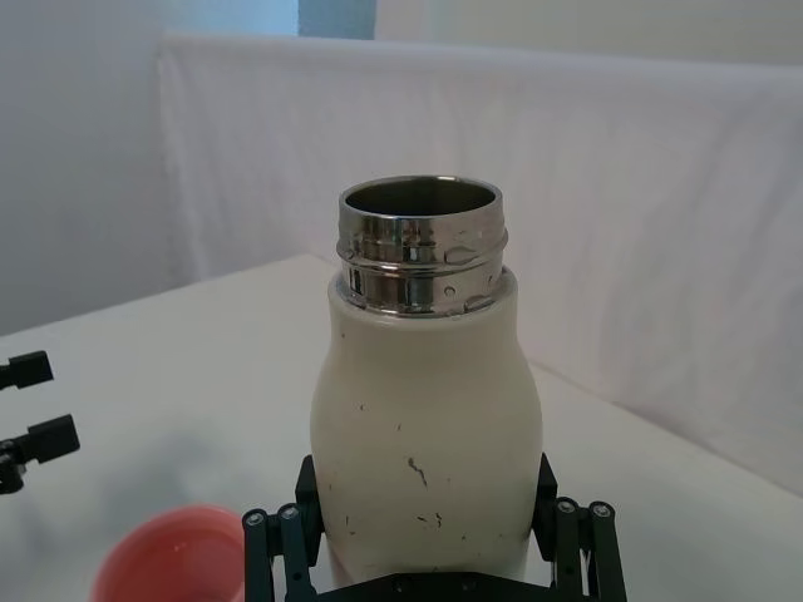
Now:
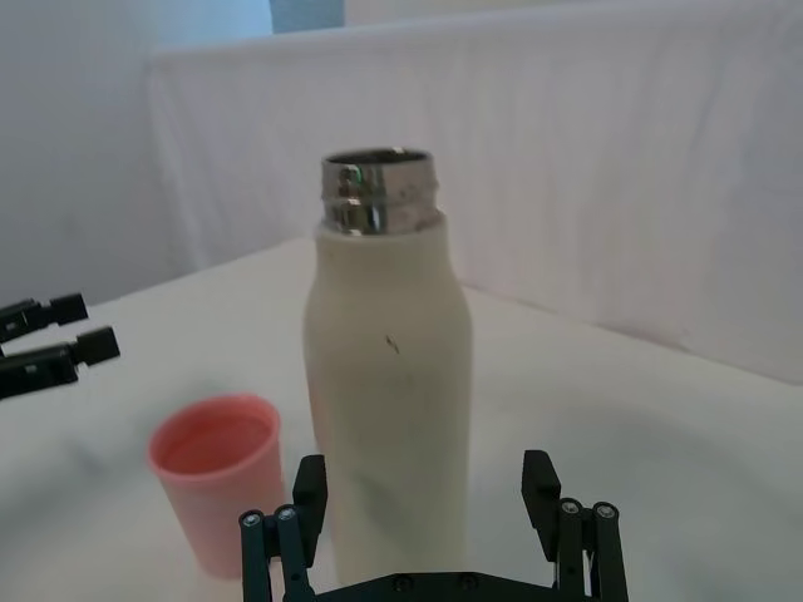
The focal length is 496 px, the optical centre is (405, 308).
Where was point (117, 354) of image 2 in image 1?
[76, 447]
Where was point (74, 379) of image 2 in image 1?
[18, 486]
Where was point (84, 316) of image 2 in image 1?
[48, 378]
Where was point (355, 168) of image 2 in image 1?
moved
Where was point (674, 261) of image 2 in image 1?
[716, 354]
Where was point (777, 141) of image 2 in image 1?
out of view
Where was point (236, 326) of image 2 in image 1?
[227, 361]
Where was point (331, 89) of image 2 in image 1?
[355, 106]
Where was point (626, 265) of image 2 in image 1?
[661, 347]
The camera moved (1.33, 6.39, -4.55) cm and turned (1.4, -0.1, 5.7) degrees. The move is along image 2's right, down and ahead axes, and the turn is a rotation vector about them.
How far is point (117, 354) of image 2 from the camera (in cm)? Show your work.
Match in image 1: (76, 447)
Lens distortion: small
Corrected for the turn = (76, 447) rotated by (-1.4, 0.1, -5.7) degrees = (91, 492)
Parallax in y = 492 - 354 = 138 px
Pixels from centre = 492 - 308 = 184 px
Depth = (focal length × move down - pixels from centre × move ahead) / parallax = (496 × 6.39 - 184 × (-4.55)) / 138 = (3169.44 - (-837.2)) / 138 = 4006.64 / 138 = 29.0 cm
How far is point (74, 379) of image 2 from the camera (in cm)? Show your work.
Match in image 1: (18, 486)
Lens distortion: small
Corrected for the turn = (18, 486) rotated by (-1.4, 0.1, -5.7) degrees = (36, 538)
Parallax in y = 538 - 379 = 159 px
Pixels from centre = 538 - 308 = 230 px
Depth = (focal length × move down - pixels from centre × move ahead) / parallax = (496 × 6.39 - 230 × (-4.55)) / 159 = (3169.44 - (-1046.5)) / 159 = 4215.94 / 159 = 26.5 cm
